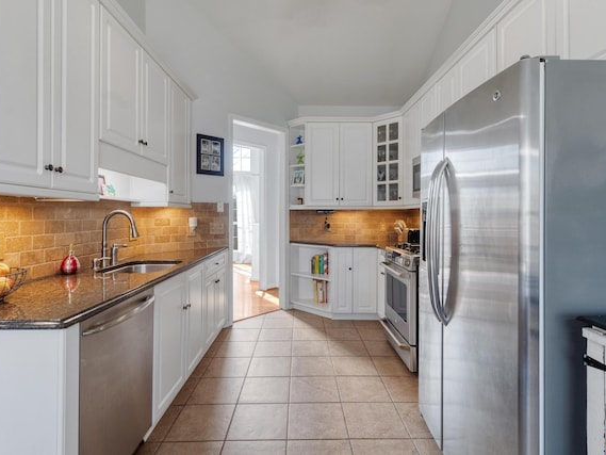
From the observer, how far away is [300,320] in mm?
3808

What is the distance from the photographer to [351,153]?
3.98 m

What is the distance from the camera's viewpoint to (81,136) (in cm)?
155

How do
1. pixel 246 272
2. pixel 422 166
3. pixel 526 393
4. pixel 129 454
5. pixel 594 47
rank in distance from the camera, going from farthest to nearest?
pixel 246 272 > pixel 422 166 > pixel 129 454 > pixel 594 47 > pixel 526 393

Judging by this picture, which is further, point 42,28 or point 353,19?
point 353,19

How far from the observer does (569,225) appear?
100 cm

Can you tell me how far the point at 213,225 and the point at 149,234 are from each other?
713mm

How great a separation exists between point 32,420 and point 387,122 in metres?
3.86

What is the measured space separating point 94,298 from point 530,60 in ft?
5.96

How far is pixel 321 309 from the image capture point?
3.99m

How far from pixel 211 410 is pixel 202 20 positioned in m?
3.62

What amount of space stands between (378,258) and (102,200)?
9.15 ft

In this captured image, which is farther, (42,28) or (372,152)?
(372,152)

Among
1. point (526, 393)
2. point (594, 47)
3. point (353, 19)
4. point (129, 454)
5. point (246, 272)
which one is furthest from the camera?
point (246, 272)

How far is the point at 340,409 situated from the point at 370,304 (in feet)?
6.09

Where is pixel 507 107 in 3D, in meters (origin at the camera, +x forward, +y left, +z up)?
(1.07, -0.70, 0.41)

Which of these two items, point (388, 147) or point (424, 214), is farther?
point (388, 147)

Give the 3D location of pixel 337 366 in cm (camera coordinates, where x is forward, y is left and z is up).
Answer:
(262, -29, -115)

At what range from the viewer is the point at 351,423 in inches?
74.6

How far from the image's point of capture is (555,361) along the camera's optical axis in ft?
3.30

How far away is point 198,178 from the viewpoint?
3.34 m

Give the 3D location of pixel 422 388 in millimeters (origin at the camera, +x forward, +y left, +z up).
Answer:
(1856, -708, -952)

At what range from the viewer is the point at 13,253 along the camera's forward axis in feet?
5.17
